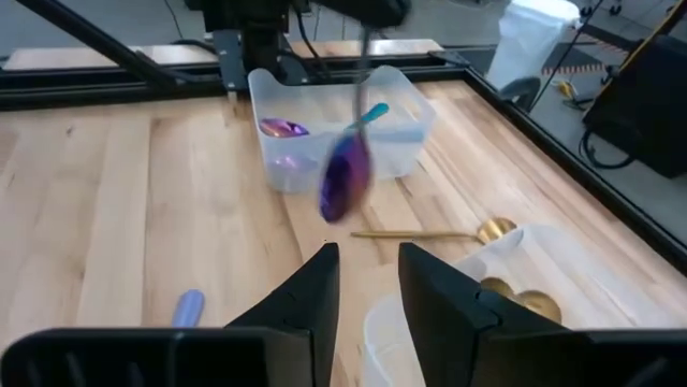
gripper pushed 50 cm where it points... still short of the spoon at x=497, y=226? (yes/no) -> No.
lateral/vertical alignment correction for the lavender handle at x=191, y=300
Answer in a sentence. -> Getting the TCP in line with the lavender handle at x=191, y=300 takes 13.4 cm to the left and 12.5 cm down.
Tell me whether the spoon at x=497, y=226 is left or right of the end effector. Answer in a sentence. -> To reach the spoon at x=497, y=226, the hand has to go right.
Find the distance between the lavender handle at x=191, y=300 and the camera. Answer in a sentence. -> In this image, the depth of the lavender handle at x=191, y=300 is roughly 28.4 cm.
